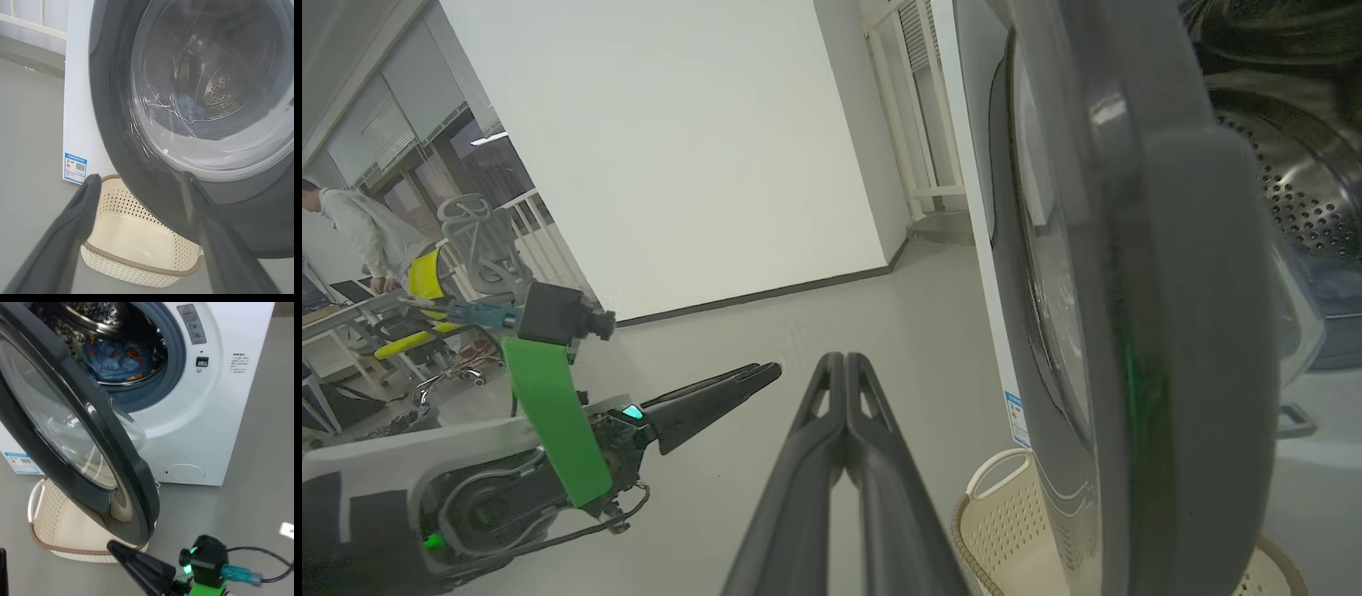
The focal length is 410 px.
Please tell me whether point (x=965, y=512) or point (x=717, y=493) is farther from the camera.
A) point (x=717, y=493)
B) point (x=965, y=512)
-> A)
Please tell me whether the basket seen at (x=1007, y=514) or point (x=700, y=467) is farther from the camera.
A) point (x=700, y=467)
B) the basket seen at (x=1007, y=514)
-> A)
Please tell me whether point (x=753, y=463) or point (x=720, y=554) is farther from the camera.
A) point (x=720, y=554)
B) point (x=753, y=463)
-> B)
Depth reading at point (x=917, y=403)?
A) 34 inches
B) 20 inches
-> A)
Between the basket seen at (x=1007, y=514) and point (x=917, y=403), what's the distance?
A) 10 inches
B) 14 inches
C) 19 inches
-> B)
